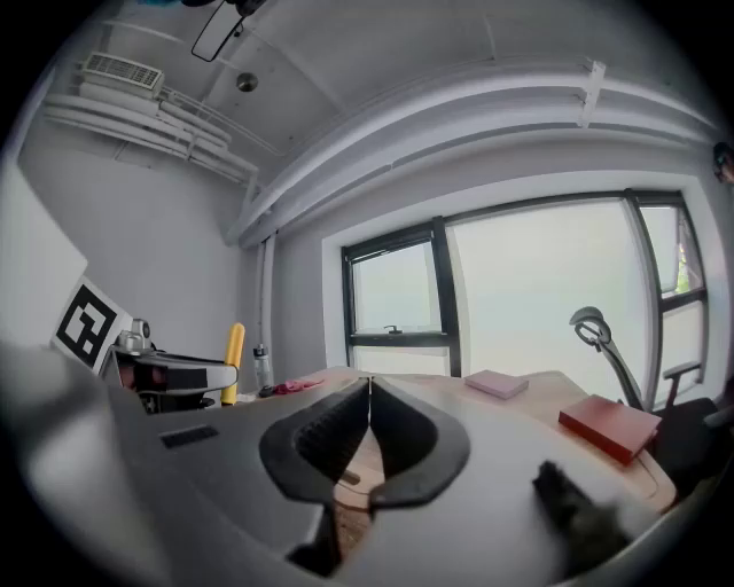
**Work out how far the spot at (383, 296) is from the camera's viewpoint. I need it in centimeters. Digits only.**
150

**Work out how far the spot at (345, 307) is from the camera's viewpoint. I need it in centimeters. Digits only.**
159

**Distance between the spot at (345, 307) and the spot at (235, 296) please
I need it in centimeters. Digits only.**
130

